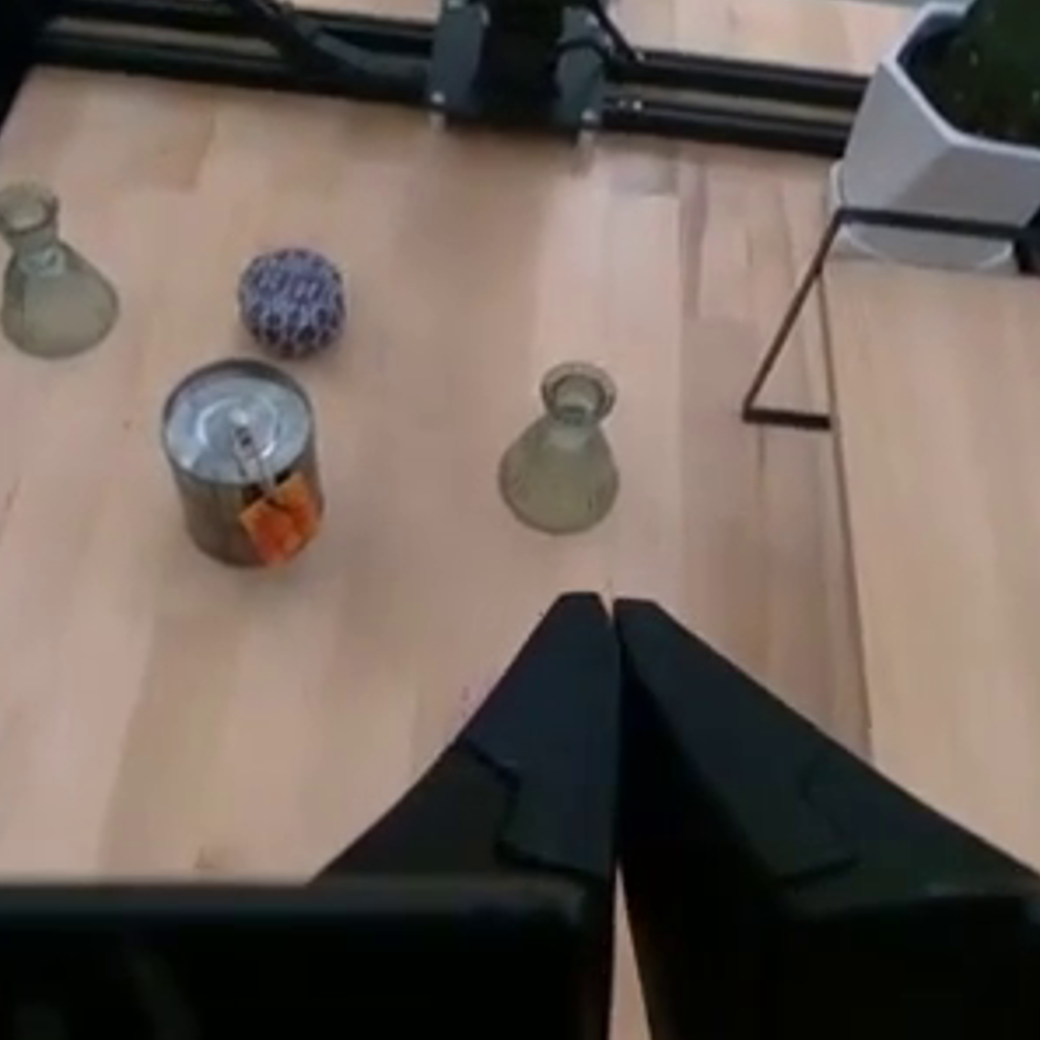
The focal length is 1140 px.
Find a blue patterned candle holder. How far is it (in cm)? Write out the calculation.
Location: (292, 281)
Opposite edges: (239, 304), (344, 304)
Apparent size = 344 − 239 = 105 px
True size ≈ 6.1 cm
Distance = focal length × true size / apparent size = 1140 × 6.1 / 105 = 66.2 cm
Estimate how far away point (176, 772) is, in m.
0.557
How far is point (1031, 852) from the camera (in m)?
0.425
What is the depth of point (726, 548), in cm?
65.1
